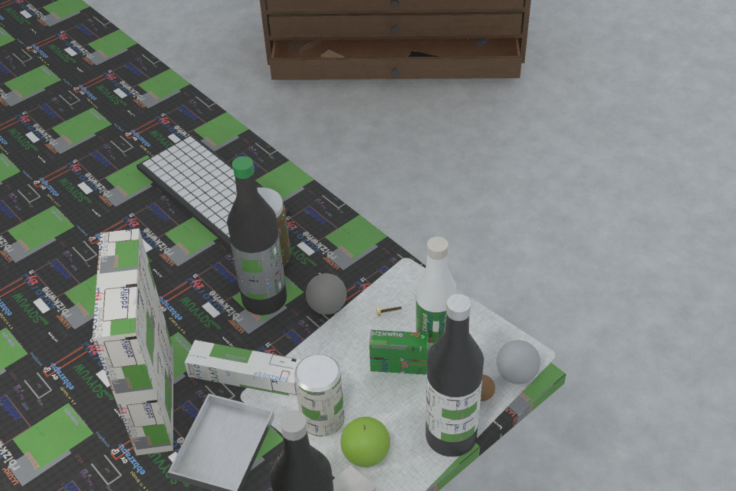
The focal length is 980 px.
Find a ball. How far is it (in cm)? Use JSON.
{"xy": [518, 361], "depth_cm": 146.8}
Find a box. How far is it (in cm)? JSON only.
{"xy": [134, 341], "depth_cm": 126.0}
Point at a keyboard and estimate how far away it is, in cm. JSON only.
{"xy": [196, 182], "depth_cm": 182.5}
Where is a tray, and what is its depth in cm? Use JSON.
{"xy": [221, 444], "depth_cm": 145.0}
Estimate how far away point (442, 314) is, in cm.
147.4
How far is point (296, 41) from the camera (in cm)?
339.0
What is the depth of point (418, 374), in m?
1.529
